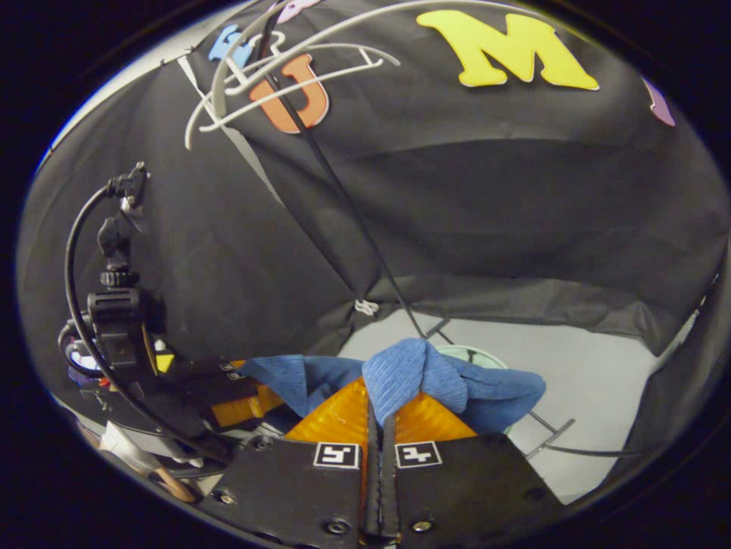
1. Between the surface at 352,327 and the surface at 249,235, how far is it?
0.879 metres
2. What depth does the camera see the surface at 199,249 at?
0.880 metres
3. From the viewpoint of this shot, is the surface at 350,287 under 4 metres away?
yes
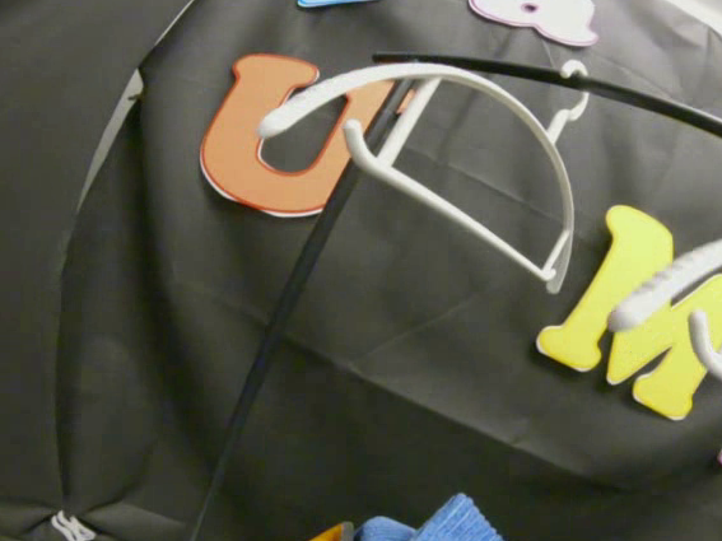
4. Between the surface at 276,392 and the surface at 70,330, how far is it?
0.426 metres
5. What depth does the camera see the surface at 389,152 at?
0.158 metres
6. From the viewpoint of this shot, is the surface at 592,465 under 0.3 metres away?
no
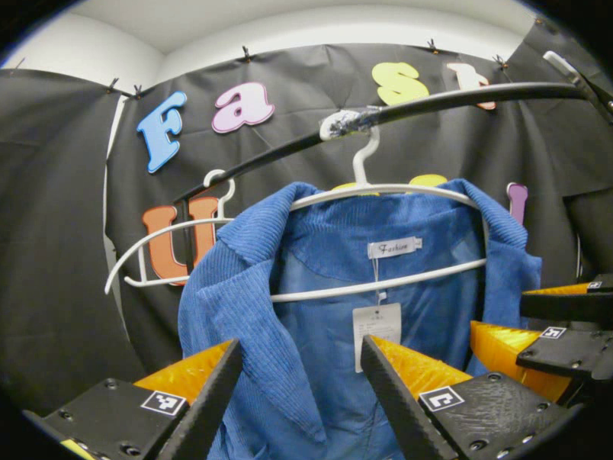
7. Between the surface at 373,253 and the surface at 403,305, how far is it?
0.067 metres
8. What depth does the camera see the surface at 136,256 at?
0.683 metres
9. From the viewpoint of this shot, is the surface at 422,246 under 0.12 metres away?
no
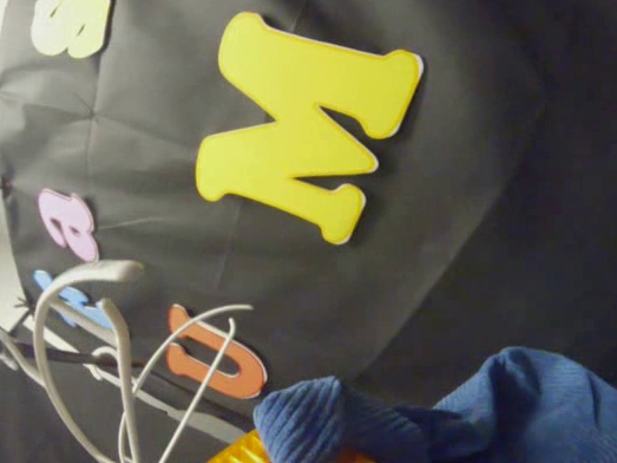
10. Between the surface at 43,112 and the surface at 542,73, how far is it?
0.902 metres
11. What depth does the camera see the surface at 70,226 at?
0.707 metres
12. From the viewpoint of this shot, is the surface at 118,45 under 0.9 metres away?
yes
